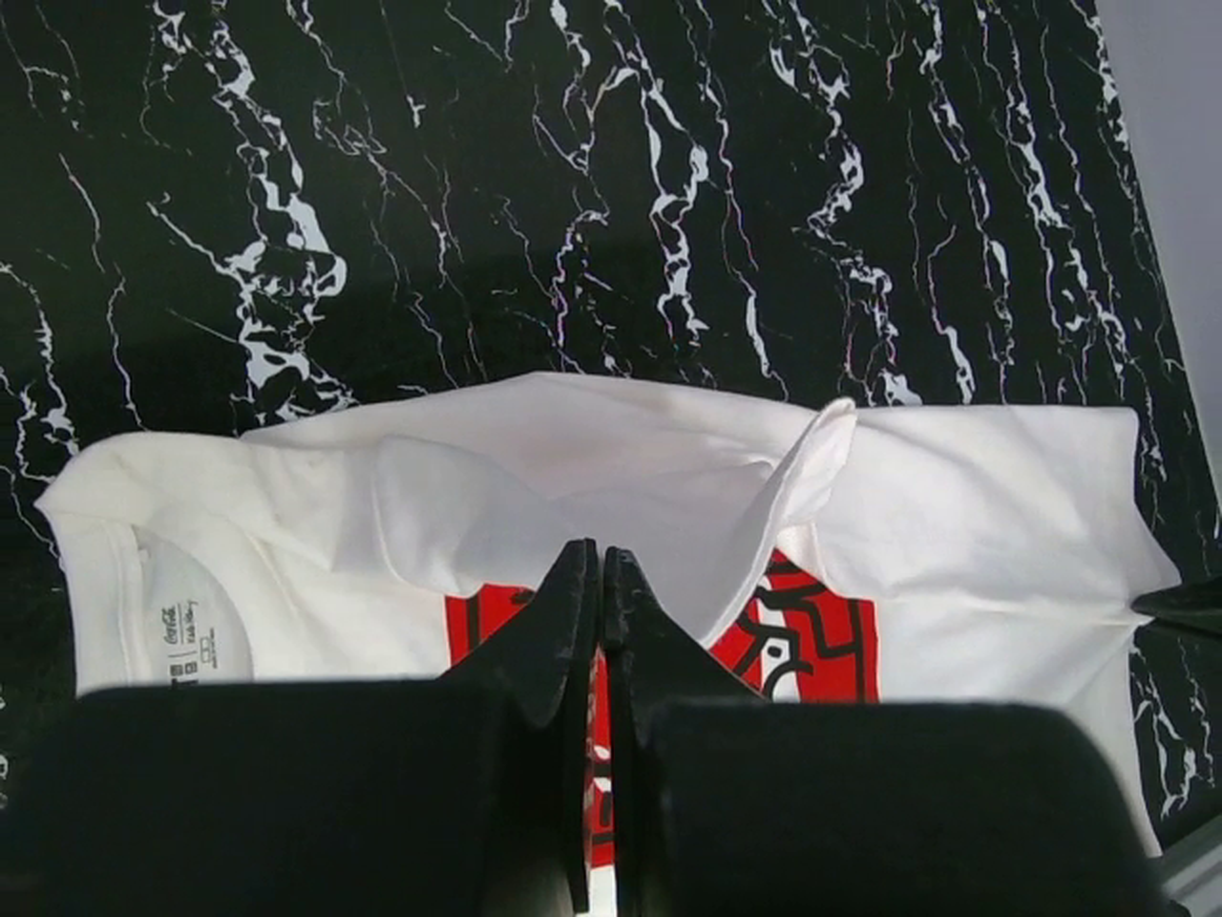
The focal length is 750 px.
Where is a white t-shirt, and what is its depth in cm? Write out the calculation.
Location: (927, 553)
Edges: (60, 547), (1132, 630)
Apparent size = √((1132 - 60)² + (630 - 547)²) = 1075 px
Actual size ≈ 63.2 cm
Depth = focal length · actual size / apparent size = 750 · 63.2 / 1075 = 44.1 cm
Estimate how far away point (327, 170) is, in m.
0.366
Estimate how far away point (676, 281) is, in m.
0.425
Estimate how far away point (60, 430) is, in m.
0.327
